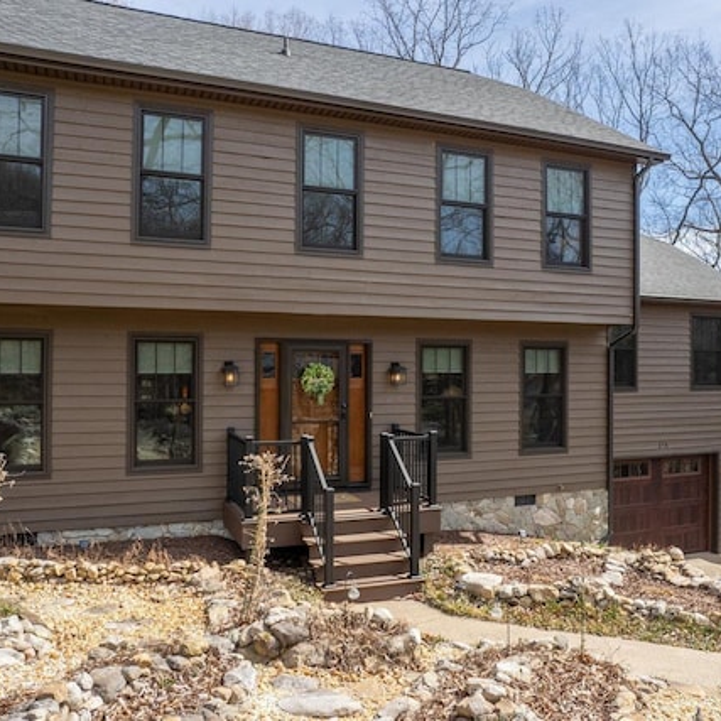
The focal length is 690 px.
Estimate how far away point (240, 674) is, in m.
4.281
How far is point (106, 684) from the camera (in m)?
4.035
